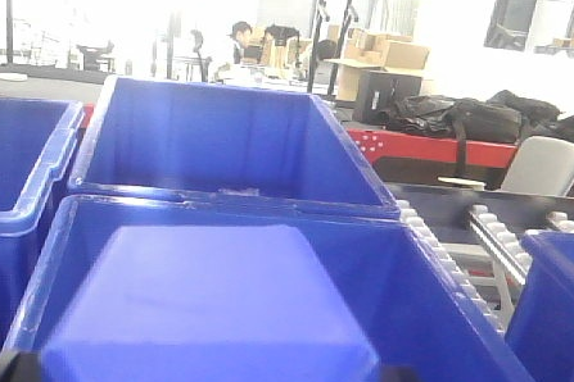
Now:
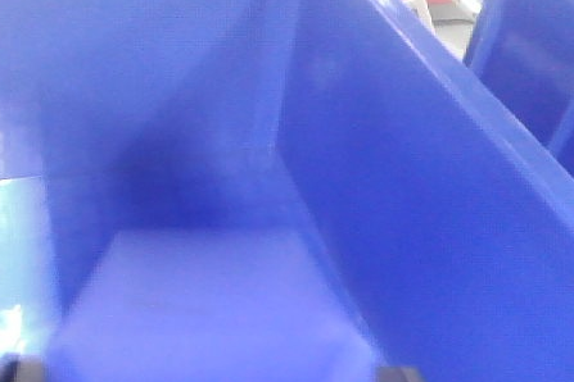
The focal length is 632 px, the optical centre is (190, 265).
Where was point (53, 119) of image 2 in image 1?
hidden
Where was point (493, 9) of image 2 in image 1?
[526, 302]
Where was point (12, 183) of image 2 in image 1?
hidden
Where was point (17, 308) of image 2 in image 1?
out of view
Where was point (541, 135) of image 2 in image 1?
out of view
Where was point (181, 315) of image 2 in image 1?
moved
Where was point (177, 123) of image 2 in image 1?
hidden
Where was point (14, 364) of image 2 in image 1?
on the gripper
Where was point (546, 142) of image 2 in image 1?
out of view
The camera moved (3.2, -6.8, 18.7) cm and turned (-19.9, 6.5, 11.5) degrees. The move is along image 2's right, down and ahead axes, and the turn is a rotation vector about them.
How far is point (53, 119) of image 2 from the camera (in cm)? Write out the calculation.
Same point in image 1: hidden, so can't triangulate
Estimated depth ≈ 45.2 cm
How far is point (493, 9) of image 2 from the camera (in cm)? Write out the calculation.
Same point in image 1: (526, 302)
Lens distortion: small
With the camera's turn undone = (526, 302) rotated by (19.9, -6.5, -11.5) degrees = (434, 20)
Disparity in x = 434 - 493 = -59 px
Pixels from centre = 434 - 190 = 244 px
Depth = (focal length × move right - pixels from centre × move ahead) / disparity = (632 × 3.2 - 244 × 18.7) / (-59) = (2022.4 - 4562.8) / (-59) = -2540.4 / (-59) = 43.1 cm
